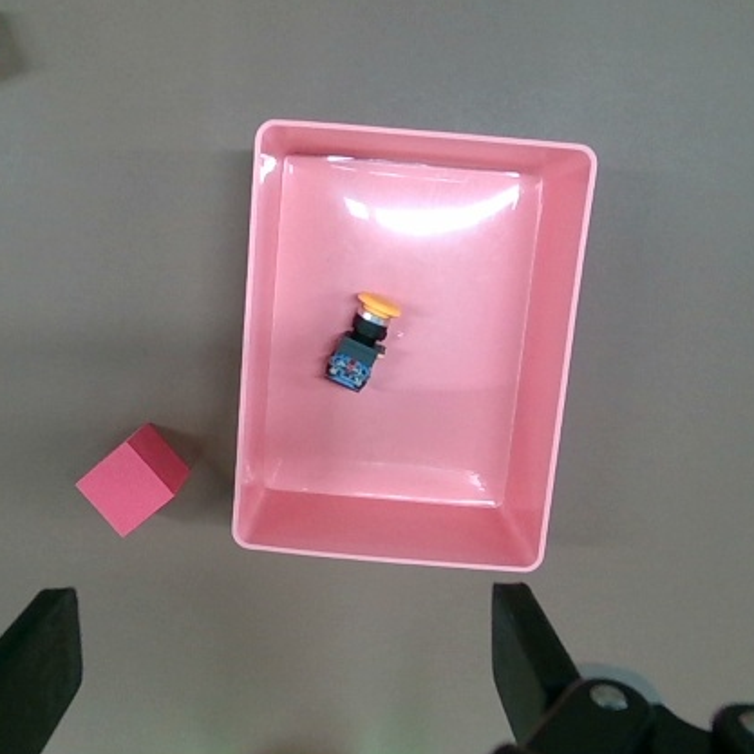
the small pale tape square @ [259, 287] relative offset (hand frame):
not visible
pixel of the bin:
[424, 136]
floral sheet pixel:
floral sheet not found
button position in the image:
[362, 349]
